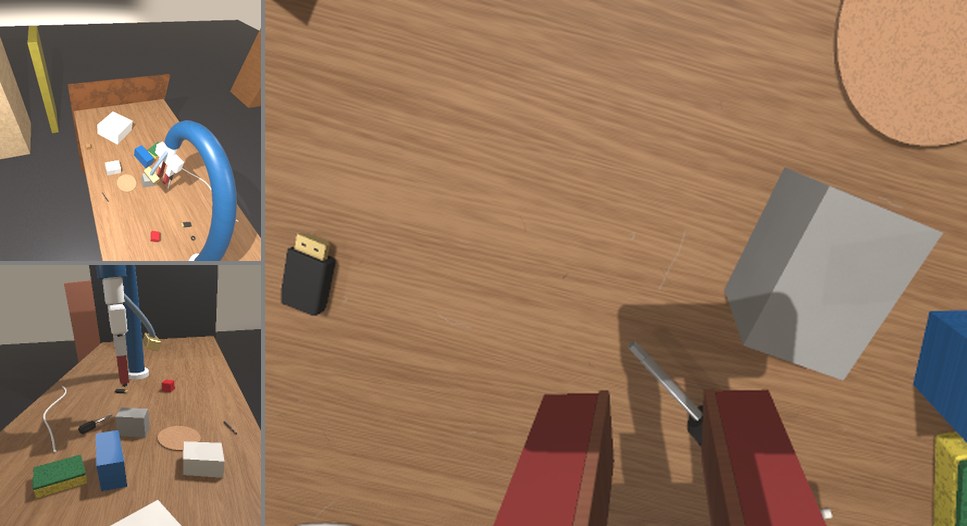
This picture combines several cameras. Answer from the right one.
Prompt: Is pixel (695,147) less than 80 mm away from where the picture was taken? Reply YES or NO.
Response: NO

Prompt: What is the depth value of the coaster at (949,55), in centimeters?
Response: 14.5 cm

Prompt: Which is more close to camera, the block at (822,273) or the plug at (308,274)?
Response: the block

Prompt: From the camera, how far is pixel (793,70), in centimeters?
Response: 15.9 cm

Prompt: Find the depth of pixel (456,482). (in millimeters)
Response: 272 mm

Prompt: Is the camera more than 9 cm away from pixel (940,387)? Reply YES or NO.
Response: YES

